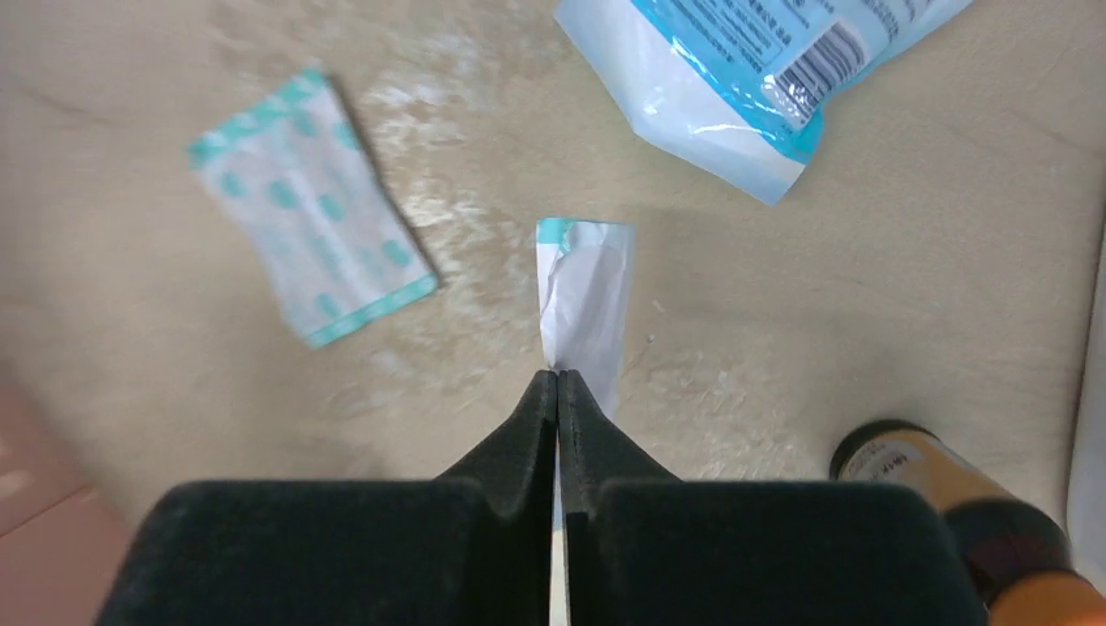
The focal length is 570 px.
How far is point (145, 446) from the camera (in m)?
0.236
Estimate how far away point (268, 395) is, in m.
0.229
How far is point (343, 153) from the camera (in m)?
0.201
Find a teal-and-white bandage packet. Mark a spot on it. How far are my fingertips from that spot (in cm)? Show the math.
Where the fingertips would meet: at (557, 380), depth: about 15.0 cm
Teal-and-white bandage packet: at (282, 166), depth: about 20.6 cm
Ahead = object depth - fingertip depth = 20.6 - 15.0 = 5.6 cm
Right of the fingertips: about -10.1 cm
Down from the fingertips: about -7.2 cm
Total distance = sqrt(ahead^2 + right^2 + down^2) = sqrt(5.6^2 + (-10.1)^2 + (-7.2)^2) = 13.6 cm
